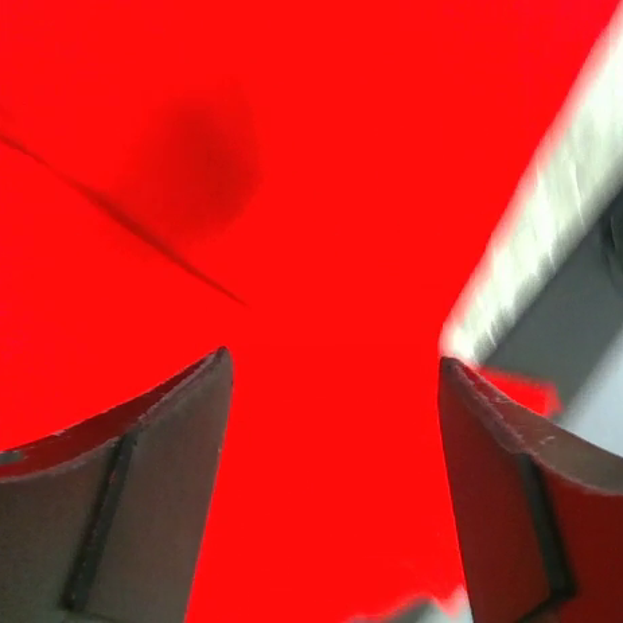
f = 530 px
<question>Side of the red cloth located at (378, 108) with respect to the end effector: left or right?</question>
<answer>Right.</answer>
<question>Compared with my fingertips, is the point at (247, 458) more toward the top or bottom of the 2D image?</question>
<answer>Bottom.</answer>
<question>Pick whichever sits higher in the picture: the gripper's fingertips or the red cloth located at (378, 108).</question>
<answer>The red cloth located at (378, 108).</answer>
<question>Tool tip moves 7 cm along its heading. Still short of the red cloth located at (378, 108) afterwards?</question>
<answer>Yes.</answer>
